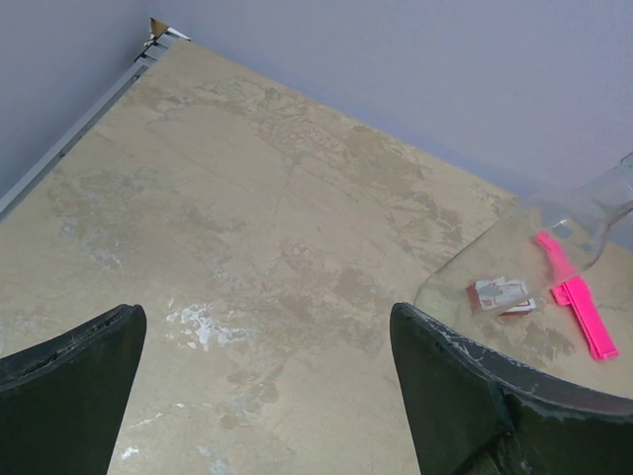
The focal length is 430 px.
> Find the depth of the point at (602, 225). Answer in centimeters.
28.2 cm
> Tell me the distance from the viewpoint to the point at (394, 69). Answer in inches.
20.3 in
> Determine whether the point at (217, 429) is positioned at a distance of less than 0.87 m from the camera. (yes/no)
yes
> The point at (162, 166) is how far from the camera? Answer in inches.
18.2 in
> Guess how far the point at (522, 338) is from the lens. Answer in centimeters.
48.2 cm
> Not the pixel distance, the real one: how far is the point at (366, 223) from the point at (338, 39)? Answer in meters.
0.221 m
